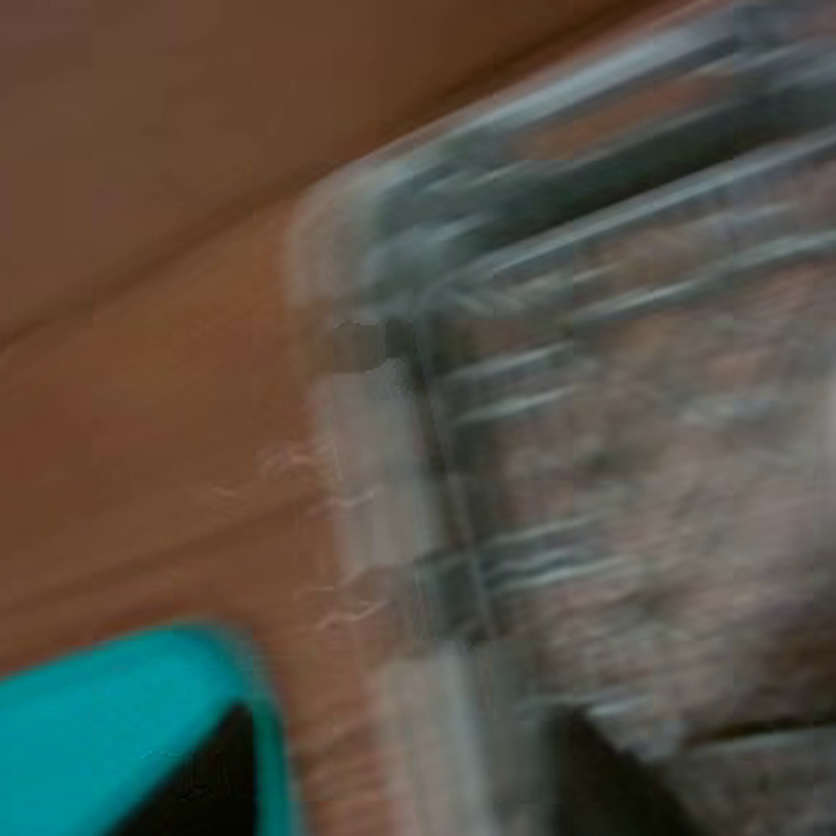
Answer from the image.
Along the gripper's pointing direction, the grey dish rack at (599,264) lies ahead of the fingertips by 27 centimetres.
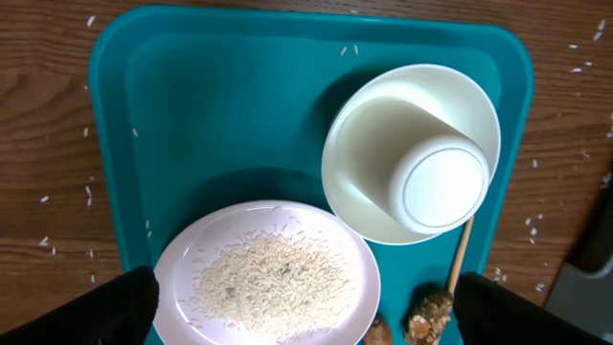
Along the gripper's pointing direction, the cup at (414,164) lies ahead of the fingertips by 7 centimetres.
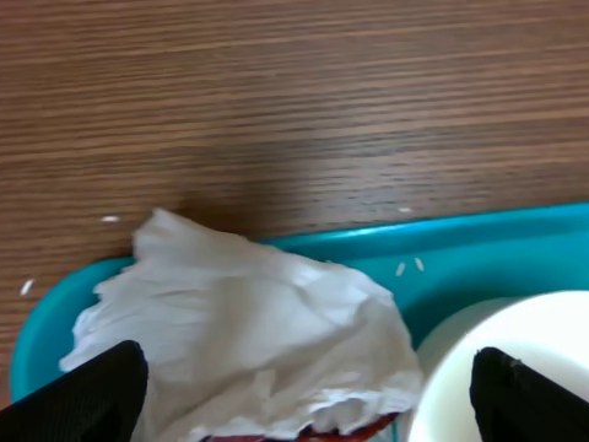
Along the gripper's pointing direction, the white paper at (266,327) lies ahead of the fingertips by 4 centimetres.
